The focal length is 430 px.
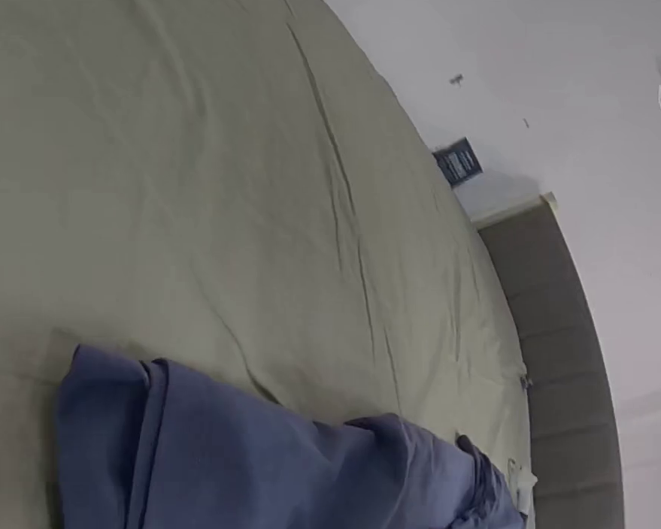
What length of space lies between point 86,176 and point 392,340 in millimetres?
283

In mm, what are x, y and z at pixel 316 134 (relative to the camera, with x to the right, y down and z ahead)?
(-7, -118, 385)

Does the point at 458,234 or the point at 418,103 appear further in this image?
the point at 418,103

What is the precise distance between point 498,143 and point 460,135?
0.145 m

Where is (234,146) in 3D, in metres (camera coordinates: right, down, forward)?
(-0.054, -0.072, 0.250)

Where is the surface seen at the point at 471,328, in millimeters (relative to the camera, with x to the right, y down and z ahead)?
(254, 104, 746)

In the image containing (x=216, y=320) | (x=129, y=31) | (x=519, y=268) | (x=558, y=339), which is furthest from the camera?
(x=519, y=268)

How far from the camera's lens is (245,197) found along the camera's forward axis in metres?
0.238

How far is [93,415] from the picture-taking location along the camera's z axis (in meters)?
0.103

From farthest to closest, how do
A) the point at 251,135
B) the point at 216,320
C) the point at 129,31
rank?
the point at 251,135, the point at 129,31, the point at 216,320

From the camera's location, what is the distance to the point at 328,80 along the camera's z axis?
1.695 feet

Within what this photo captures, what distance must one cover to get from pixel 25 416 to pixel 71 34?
18.0 centimetres

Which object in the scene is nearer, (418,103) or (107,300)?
(107,300)

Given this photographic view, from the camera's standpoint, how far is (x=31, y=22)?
0.146 metres

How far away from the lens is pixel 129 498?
0.314 ft

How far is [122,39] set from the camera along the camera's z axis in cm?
19.7

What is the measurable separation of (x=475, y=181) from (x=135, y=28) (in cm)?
145.9

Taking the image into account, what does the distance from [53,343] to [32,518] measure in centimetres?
5.5

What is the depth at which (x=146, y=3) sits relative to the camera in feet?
0.766

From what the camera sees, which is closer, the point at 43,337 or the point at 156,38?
the point at 43,337

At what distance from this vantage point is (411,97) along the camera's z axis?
1224 mm

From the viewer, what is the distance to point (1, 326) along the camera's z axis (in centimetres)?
9.6

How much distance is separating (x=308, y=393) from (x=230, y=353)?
0.208 ft
